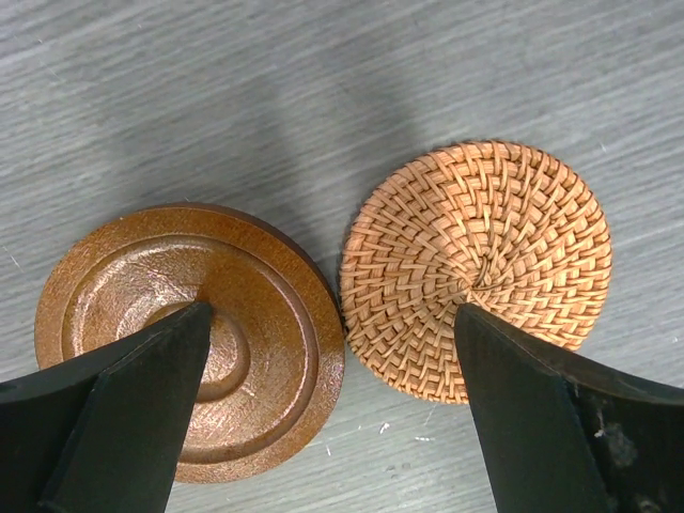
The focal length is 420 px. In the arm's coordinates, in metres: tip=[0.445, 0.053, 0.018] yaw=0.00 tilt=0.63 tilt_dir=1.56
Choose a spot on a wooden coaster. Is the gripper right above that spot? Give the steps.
Wooden coaster: pixel (271, 379)
Going straight down, the gripper lands at: (330, 311)
Error right in the picture: about -0.021 m
Error up in the picture: about -0.024 m
Picture right, in the arm's axes = (cos(yaw), sin(yaw)) = (cos(0.00), sin(0.00)) = (1.000, 0.000)
Picture up, in the arm's axes = (-sin(yaw), cos(yaw)) = (0.000, 1.000)
Move = error right * picture right + error up * picture up = -0.021 * (1.000, 0.000) + (-0.024) * (0.000, 1.000) = (-0.021, -0.024) m
New position = tip + move = (0.445, 0.053) + (-0.021, -0.024) = (0.424, 0.029) m
Distance to move = sqrt((-0.021)^2 + (-0.024)^2) = 0.032 m
Lined up (within 0.02 m)? 0.032 >= 0.02, so no
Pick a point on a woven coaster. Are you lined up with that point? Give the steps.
Woven coaster: pixel (490, 224)
Going straight down, the gripper lands at: (330, 311)
Error right in the picture: about 0.053 m
Error up in the picture: about 0.031 m
Picture right, in the arm's axes = (cos(yaw), sin(yaw)) = (cos(0.00), sin(0.00)) = (1.000, 0.000)
Picture up, in the arm's axes = (-sin(yaw), cos(yaw)) = (0.000, 1.000)
Move = error right * picture right + error up * picture up = 0.053 * (1.000, 0.000) + 0.031 * (0.000, 1.000) = (0.053, 0.031) m
New position = tip + move = (0.445, 0.053) + (0.053, 0.031) = (0.498, 0.084) m
Distance to move = sqrt(0.053^2 + 0.031^2) = 0.061 m
Lined up (within 0.02 m)? 0.061 >= 0.02, so no
